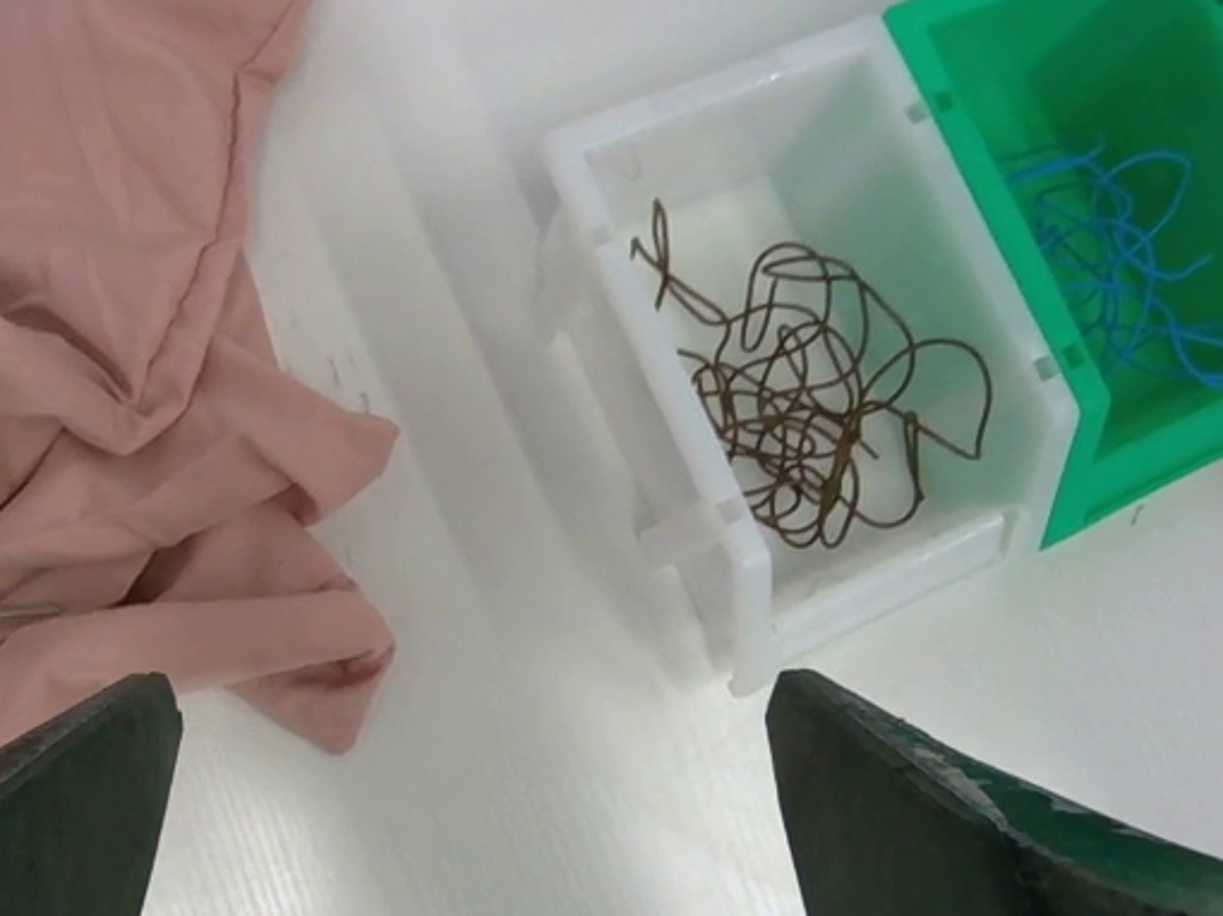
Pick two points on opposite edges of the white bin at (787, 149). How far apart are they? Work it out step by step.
True size ≈ 18.1 cm
Opposite edges: (668, 92), (920, 596)
Size in the image = √((920 − 668)² + (596 − 92)²) = 563 px
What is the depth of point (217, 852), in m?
0.337
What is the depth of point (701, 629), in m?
0.369
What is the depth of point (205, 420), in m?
0.315
